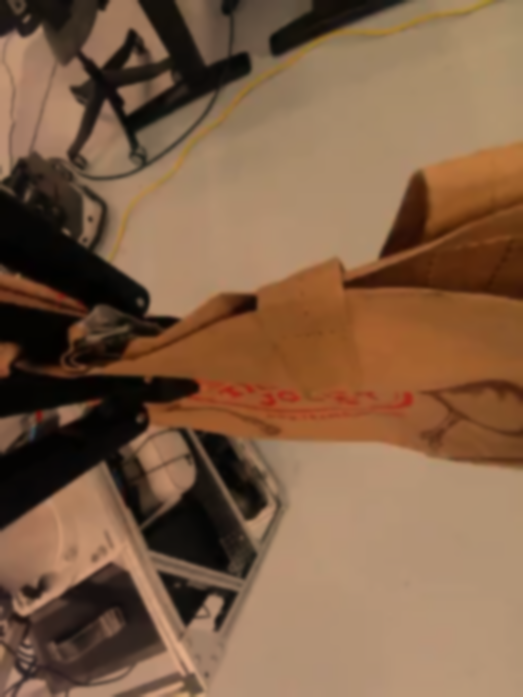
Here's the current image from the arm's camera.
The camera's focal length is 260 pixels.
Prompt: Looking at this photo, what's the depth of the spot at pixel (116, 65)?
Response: About 41.3 inches.

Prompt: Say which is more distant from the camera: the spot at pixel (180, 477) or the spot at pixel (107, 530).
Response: The spot at pixel (180, 477).

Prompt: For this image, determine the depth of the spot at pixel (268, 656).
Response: About 30.9 inches.

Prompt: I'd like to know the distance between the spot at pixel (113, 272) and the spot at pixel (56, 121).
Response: About 78.7 inches.

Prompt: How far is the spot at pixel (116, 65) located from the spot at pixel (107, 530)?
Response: About 65.6 inches.

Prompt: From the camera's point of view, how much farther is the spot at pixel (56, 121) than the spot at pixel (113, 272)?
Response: About 48.5 inches.

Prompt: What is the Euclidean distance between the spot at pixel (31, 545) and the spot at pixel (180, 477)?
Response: About 8.2 inches.

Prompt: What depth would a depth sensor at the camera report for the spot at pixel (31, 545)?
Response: About 12.3 inches.

